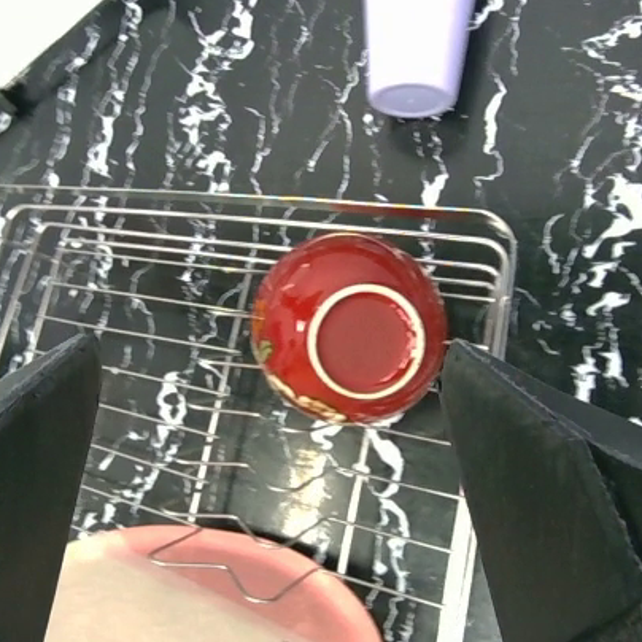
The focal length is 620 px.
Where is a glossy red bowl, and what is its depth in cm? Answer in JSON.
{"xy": [348, 318], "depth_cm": 31.8}
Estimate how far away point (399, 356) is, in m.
0.317
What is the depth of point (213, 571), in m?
0.364
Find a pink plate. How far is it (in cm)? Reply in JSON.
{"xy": [140, 585], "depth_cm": 35.1}
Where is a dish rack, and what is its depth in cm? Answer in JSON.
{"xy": [154, 270], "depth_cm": 52.8}
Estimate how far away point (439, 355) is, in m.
0.333
